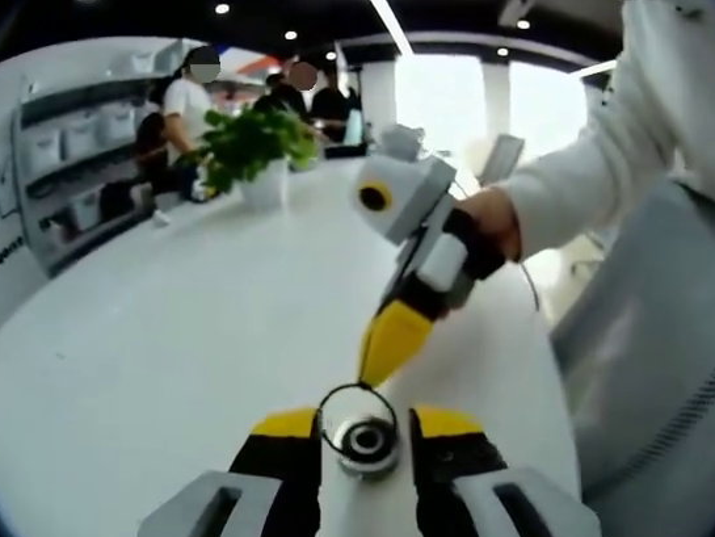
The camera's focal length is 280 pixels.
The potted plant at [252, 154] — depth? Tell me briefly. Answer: The z-distance from the camera to the potted plant at [252, 154] is 62.5 centimeters.
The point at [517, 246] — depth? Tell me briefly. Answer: The z-distance from the camera to the point at [517, 246] is 21.5 centimeters.
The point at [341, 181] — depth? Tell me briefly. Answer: The z-distance from the camera to the point at [341, 181] is 99.2 centimeters.
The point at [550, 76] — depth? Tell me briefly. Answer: The z-distance from the camera to the point at [550, 76] is 332.4 centimeters.
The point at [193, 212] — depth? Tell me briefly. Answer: The z-distance from the camera to the point at [193, 212] is 84.1 centimeters.
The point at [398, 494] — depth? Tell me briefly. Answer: The z-distance from the camera to the point at [398, 494] is 12.4 centimeters.
